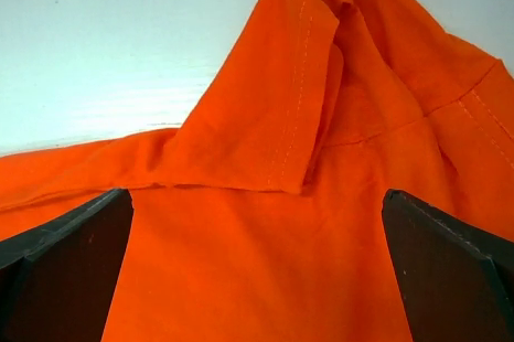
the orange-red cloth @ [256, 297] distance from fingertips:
10 cm
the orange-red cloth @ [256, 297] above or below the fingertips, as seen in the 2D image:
below
